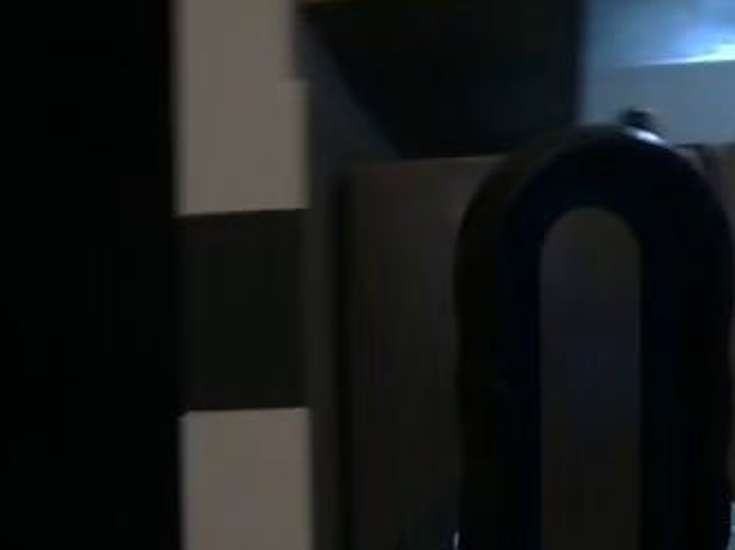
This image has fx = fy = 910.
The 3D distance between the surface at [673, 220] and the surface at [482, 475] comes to 28 mm.
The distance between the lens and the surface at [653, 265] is 77 mm.
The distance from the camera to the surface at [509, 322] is 70 mm.
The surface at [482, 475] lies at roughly 74 mm from the camera.
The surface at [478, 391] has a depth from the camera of 72 mm.
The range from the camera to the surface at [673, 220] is 75 mm.
